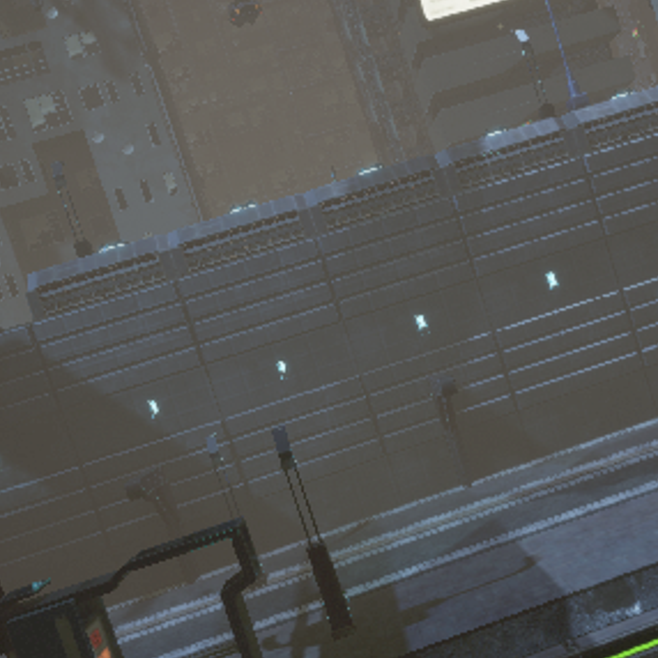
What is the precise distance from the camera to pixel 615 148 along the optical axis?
31339 mm

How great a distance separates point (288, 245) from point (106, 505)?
13.1 meters

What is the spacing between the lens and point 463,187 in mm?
31793

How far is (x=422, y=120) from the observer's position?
161 feet

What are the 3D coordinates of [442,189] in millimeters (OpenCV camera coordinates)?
(5071, -5896, 31788)

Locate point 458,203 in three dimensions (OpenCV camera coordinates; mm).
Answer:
(5695, -5253, 31326)

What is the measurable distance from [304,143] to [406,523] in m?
49.1

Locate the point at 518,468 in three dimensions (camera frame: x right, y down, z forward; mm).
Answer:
(8260, 6020, 30500)

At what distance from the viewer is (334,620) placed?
1853cm

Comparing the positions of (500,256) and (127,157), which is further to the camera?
(127,157)

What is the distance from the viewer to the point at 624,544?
18.1 m

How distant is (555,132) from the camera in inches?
1257

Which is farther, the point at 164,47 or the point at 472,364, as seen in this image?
the point at 164,47

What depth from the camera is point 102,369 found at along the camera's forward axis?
103ft

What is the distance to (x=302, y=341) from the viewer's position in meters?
31.4

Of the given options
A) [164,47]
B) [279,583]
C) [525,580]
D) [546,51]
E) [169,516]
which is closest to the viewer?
[525,580]

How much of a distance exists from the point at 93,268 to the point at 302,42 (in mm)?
45529

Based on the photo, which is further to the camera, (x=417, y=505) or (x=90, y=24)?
(x=90, y=24)

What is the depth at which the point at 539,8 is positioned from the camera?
147 ft

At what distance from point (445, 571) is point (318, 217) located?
1650cm

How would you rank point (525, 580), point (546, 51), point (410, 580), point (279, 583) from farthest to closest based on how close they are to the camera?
point (546, 51), point (279, 583), point (410, 580), point (525, 580)

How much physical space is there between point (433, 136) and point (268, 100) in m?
27.4

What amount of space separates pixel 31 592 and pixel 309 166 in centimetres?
5723
